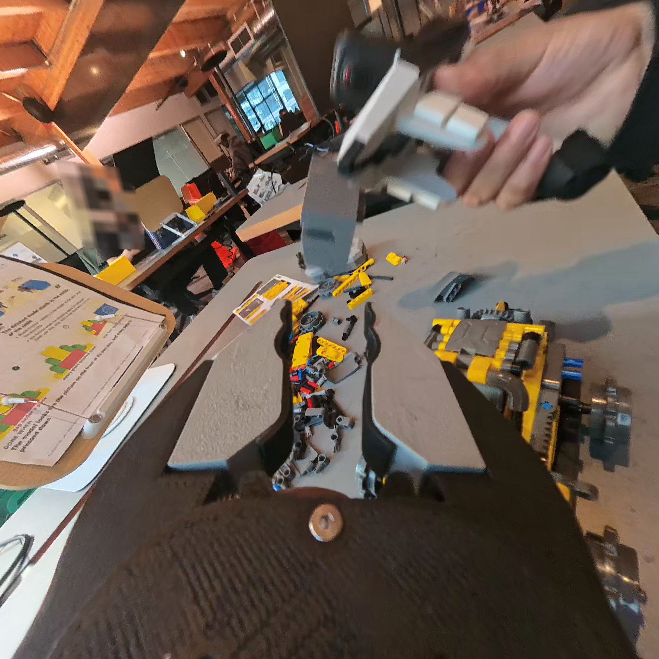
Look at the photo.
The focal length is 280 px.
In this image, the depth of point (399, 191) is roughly 16.4 centimetres.
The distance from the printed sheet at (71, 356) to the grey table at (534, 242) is 60.8 centimetres.
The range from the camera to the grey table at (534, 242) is 30.5 centimetres.
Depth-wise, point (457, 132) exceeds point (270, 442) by 6.7 centimetres.
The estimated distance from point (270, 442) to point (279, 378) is 2.1 centimetres.
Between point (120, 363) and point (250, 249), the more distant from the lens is point (250, 249).
